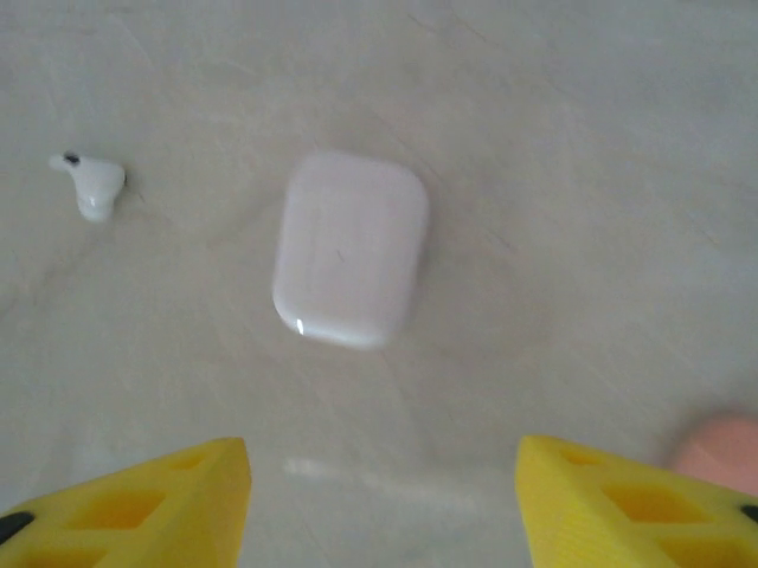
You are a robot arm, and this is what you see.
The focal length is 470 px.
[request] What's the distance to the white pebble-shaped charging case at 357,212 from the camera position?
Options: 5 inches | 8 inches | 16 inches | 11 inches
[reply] 5 inches
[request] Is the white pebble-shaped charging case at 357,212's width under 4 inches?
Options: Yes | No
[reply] Yes
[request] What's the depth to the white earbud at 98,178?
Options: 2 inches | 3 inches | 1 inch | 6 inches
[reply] 6 inches
